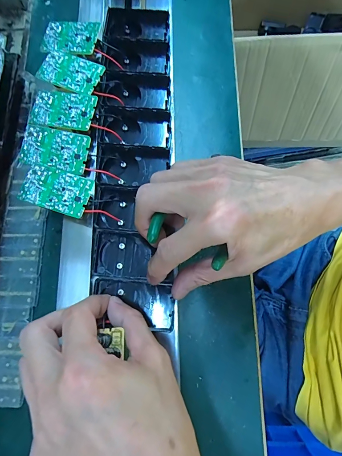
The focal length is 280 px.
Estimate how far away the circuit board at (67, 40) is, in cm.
28.7
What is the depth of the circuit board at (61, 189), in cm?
24.8
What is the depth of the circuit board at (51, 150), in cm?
25.9
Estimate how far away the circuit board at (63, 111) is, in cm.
26.6
